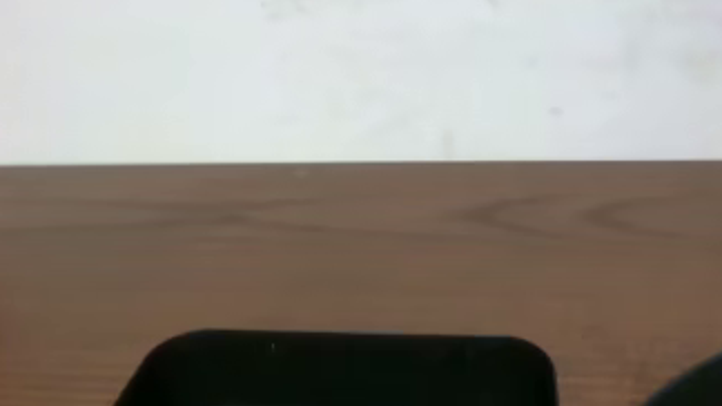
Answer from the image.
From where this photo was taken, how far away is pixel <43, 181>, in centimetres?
67.0 centimetres
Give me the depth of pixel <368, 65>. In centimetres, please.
60.3 centimetres
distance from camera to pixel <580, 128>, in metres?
0.591 metres
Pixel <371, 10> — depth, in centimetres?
58.4 centimetres
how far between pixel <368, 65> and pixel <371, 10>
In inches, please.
1.7 inches
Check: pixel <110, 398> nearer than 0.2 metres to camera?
No
